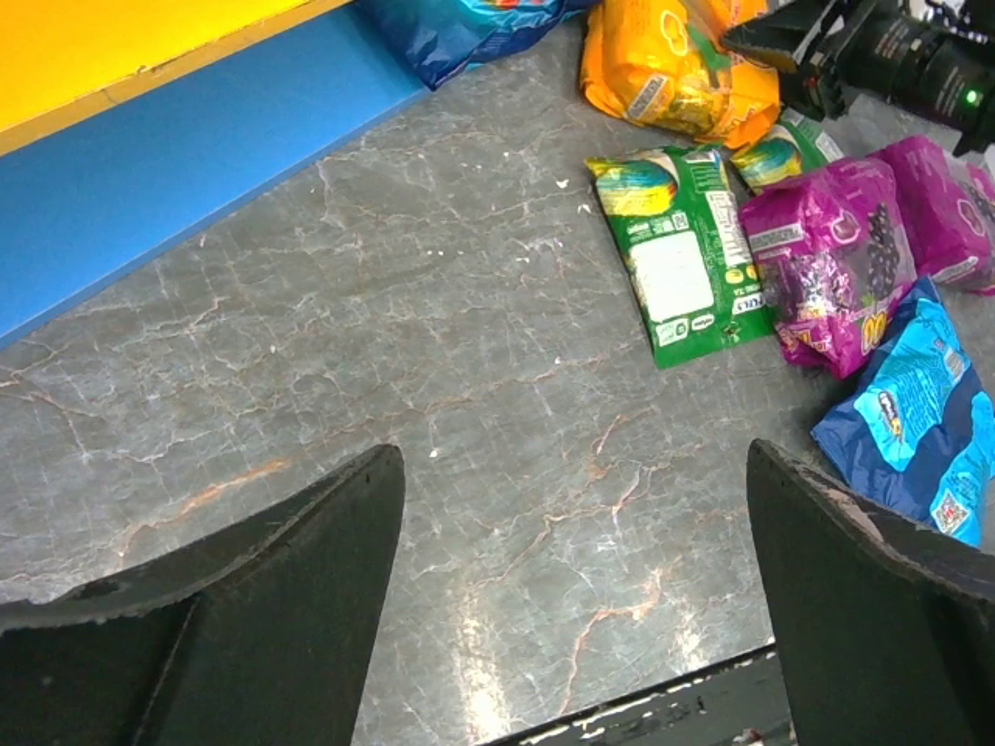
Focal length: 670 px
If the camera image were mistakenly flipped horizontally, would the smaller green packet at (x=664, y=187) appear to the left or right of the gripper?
left
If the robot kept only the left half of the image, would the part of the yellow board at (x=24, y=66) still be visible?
yes
